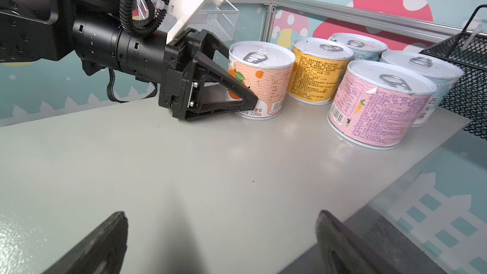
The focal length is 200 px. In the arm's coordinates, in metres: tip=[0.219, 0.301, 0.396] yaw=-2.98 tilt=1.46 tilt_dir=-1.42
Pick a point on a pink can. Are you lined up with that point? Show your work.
Pink can: pixel (383, 94)
Spot straight below the gripper: (213, 262)
Gap right in the image ≈ 0.149 m
Gap up in the image ≈ 0.104 m
Image right, in the arm's axes = (cos(yaw), sin(yaw)) = (cos(-2.98), sin(-2.98)) = (-0.987, -0.161)
Image up, in the arm's axes = (-sin(yaw), cos(yaw)) = (0.161, -0.987)
Move = gap right · image right + gap up · image up = 0.149 · (-0.987, -0.161) + 0.104 · (0.161, -0.987) = (-0.130, -0.127) m
Goal = tip + move = (0.219, 0.301) + (-0.130, -0.127) = (0.089, 0.174) m
Distance to move = √((-0.130)² + (-0.127)²) = 0.182 m
Lined up (within 0.02 m)? 0.182 ≥ 0.02, so no
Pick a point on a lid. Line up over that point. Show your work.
Lid: pixel (258, 54)
Spot straight below the gripper: (213, 262)
Gap right in the image ≈ 0.043 m
Gap up in the image ≈ 0.171 m
Image right, in the arm's axes = (cos(yaw), sin(yaw)) = (cos(-2.98), sin(-2.98)) = (-0.987, -0.161)
Image up, in the arm's axes = (-sin(yaw), cos(yaw)) = (0.161, -0.987)
Move = gap right · image right + gap up · image up = 0.043 · (-0.987, -0.161) + 0.171 · (0.161, -0.987) = (-0.015, -0.176) m
Goal = tip + move = (0.219, 0.301) + (-0.015, -0.176) = (0.204, 0.125) m
Distance to move = √((-0.015)² + (-0.176)²) = 0.177 m
Lined up already (within 0.02 m)? 0.177 ≥ 0.02, so no
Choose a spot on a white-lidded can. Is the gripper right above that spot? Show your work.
White-lidded can: pixel (441, 72)
Spot straight below the gripper: (213, 262)
Gap right in the image ≈ 0.243 m
Gap up in the image ≈ 0.148 m
Image right, in the arm's axes = (cos(yaw), sin(yaw)) = (cos(-2.98), sin(-2.98)) = (-0.987, -0.161)
Image up, in the arm's axes = (-sin(yaw), cos(yaw)) = (0.161, -0.987)
Move = gap right · image right + gap up · image up = 0.243 · (-0.987, -0.161) + 0.148 · (0.161, -0.987) = (-0.216, -0.185) m
Goal = tip + move = (0.219, 0.301) + (-0.216, -0.185) = (0.003, 0.116) m
Distance to move = √((-0.216)² + (-0.185)²) = 0.284 m
Lined up (within 0.02 m)? 0.284 ≥ 0.02, so no
